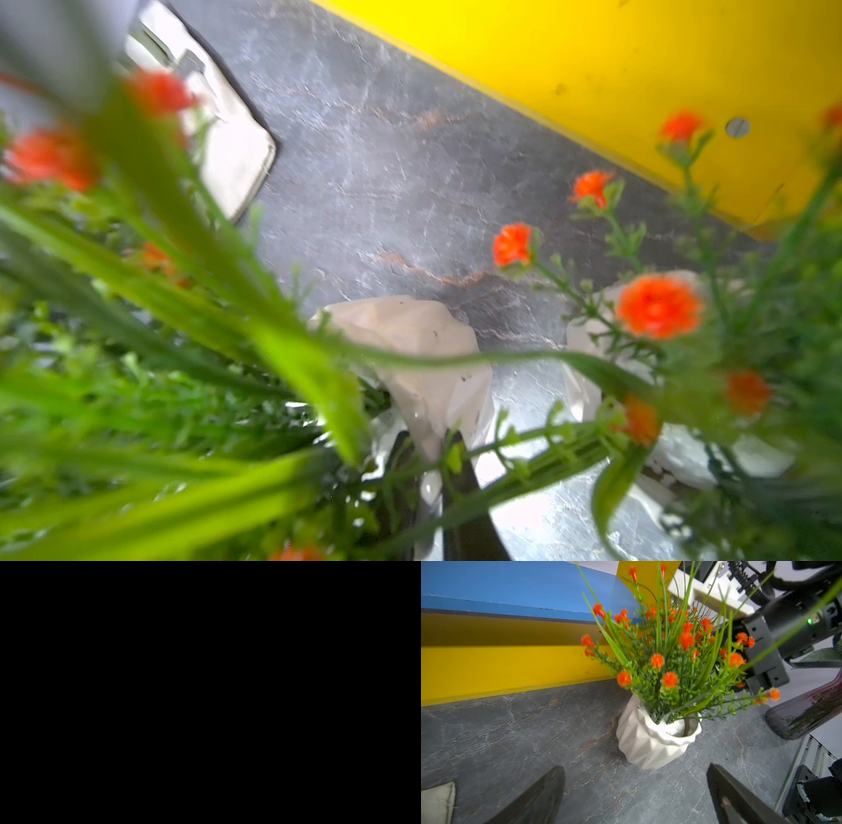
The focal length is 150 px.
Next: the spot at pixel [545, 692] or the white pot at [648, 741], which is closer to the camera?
The white pot at [648, 741].

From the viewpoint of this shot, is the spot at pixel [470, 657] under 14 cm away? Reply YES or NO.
NO.

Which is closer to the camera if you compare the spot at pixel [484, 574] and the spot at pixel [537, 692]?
The spot at pixel [484, 574].

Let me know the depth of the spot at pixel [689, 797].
24.8 cm.

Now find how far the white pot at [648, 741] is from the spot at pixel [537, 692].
22.4 cm.

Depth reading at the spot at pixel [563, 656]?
32.9 cm.

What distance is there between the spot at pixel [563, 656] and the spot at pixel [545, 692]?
9.4 cm.

